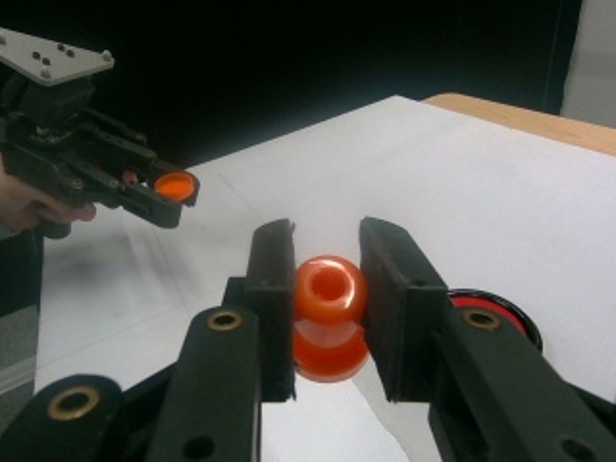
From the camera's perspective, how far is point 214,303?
30.8cm

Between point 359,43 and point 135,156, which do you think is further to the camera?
point 359,43

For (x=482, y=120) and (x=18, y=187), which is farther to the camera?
(x=482, y=120)

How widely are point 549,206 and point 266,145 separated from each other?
0.332 meters

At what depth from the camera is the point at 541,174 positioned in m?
0.382

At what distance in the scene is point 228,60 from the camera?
738 mm

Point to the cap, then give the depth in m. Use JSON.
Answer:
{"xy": [174, 183], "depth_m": 0.294}

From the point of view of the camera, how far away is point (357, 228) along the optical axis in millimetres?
358

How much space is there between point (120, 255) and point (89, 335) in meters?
0.101

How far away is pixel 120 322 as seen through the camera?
305 mm

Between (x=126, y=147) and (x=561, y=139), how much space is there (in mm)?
442

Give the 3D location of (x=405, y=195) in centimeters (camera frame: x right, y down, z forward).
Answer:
(8.9, -3.3, 38.8)

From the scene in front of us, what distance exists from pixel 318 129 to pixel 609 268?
36.8cm

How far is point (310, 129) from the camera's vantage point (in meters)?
0.559

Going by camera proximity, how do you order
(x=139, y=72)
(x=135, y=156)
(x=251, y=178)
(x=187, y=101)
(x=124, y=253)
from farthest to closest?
1. (x=187, y=101)
2. (x=139, y=72)
3. (x=251, y=178)
4. (x=124, y=253)
5. (x=135, y=156)

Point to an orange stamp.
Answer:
(330, 316)

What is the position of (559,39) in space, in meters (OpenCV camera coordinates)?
(0.762, -0.583, 1.296)

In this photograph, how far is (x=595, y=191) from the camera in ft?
1.138

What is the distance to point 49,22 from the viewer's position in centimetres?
65.4
